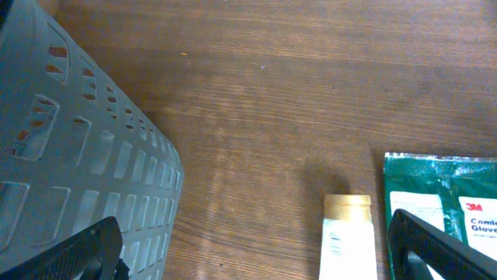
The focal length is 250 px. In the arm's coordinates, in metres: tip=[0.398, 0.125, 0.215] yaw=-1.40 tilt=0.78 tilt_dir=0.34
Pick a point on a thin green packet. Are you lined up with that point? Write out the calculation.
Thin green packet: pixel (440, 187)
Where the gripper would land if it went straight down: (277, 225)
Error right in the picture ≈ 0.184 m
Error up in the picture ≈ 0.042 m
Picture right, in the arm's axes = (cos(yaw), sin(yaw)) = (cos(-1.40), sin(-1.40)) = (0.170, -0.985)
Picture up, in the arm's axes = (-sin(yaw), cos(yaw)) = (0.985, 0.170)
Move = error right · picture right + error up · picture up = 0.184 · (0.170, -0.985) + 0.042 · (0.985, 0.170) = (0.073, -0.174) m
Target = tip + move = (0.398, 0.125) + (0.073, -0.174) = (0.471, -0.049) m
Length of the move = √(0.073² + (-0.174)²) = 0.189 m
Lined up (within 0.02 m)? 0.189 ≥ 0.02, so no
